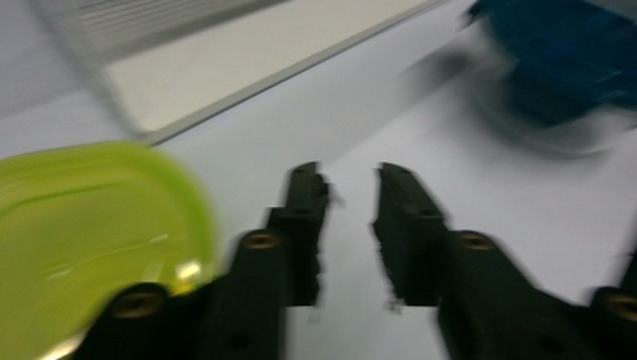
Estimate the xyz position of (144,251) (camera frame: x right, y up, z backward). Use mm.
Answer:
(-91, -37, -170)

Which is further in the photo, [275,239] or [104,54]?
[104,54]

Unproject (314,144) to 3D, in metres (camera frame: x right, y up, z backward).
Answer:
(-0.003, 0.026, -0.234)

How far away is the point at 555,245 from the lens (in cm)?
20.7

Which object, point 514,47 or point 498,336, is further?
point 514,47

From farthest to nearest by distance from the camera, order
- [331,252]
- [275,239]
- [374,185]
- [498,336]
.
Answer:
[374,185], [331,252], [275,239], [498,336]

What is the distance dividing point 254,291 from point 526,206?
227 millimetres

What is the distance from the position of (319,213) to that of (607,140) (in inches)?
12.39

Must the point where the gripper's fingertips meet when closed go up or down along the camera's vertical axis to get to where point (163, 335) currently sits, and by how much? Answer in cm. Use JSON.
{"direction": "down", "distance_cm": 1.9}

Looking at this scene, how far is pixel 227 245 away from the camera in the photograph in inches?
7.18

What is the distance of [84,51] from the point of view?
0.243m

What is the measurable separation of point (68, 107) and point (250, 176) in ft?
0.456

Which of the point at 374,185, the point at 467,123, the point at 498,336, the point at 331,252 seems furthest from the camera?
the point at 467,123

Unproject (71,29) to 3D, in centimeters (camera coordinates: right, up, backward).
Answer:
(-19.7, 12.1, -25.8)

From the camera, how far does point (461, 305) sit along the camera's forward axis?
61mm

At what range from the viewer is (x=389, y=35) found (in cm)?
33.4

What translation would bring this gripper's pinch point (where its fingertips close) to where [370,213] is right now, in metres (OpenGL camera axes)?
(0.023, -0.014, -0.092)

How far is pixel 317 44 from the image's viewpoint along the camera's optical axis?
28.8 centimetres

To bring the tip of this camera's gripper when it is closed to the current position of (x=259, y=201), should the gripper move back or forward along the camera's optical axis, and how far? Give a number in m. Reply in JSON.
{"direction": "forward", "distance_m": 0.087}

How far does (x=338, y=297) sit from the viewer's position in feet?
0.566

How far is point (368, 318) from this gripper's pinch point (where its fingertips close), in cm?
8.6

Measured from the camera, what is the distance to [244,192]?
0.667 ft

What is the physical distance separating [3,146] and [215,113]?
0.422 feet

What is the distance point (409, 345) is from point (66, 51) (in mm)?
311

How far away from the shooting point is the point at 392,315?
0.558ft

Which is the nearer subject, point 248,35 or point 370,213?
point 370,213

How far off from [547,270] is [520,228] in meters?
0.029
